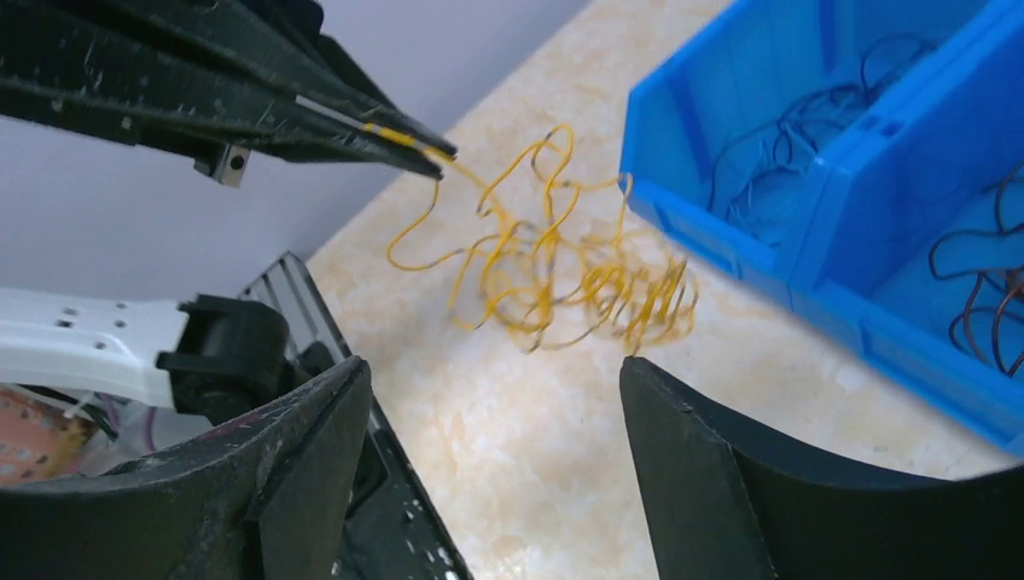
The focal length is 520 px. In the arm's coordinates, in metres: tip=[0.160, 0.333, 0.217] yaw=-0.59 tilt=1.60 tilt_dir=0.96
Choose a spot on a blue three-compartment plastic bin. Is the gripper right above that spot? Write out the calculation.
Blue three-compartment plastic bin: pixel (848, 91)
Going straight down, the gripper lands at: (671, 554)
Offset right in the picture: about 0.207 m
Offset up in the picture: about 0.298 m
Picture right, in the arm's axes = (cos(yaw), sin(yaw)) = (cos(-0.59), sin(-0.59)) = (0.831, -0.556)
Picture up, in the arm's axes = (-sin(yaw), cos(yaw)) = (0.556, 0.831)
Move = offset right * picture right + offset up * picture up = 0.207 * (0.831, -0.556) + 0.298 * (0.556, 0.831) = (0.338, 0.133) m
Goal = tip + move = (0.160, 0.333) + (0.338, 0.133) = (0.498, 0.466) m
Length of the move = sqrt(0.338^2 + 0.133^2) = 0.363 m
Lined up (within 0.02 m)? 0.363 >= 0.02, so no
